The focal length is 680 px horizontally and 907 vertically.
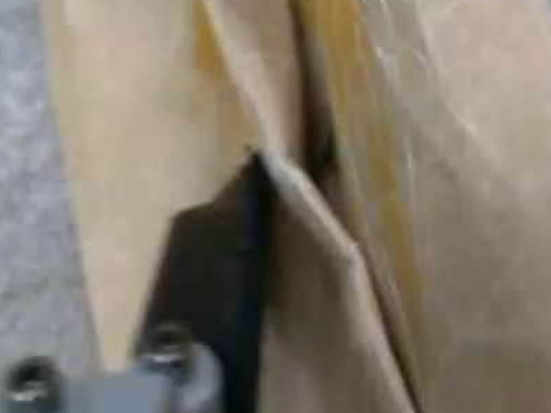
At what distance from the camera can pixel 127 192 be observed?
5.39 inches

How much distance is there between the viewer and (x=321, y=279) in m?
0.122

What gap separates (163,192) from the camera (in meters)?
0.136

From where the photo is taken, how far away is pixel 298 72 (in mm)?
128

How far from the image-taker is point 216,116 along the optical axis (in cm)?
13.6

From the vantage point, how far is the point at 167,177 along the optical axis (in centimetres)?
13.6

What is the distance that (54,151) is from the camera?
0.143 m

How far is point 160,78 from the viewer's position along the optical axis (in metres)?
0.140

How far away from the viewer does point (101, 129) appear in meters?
0.140
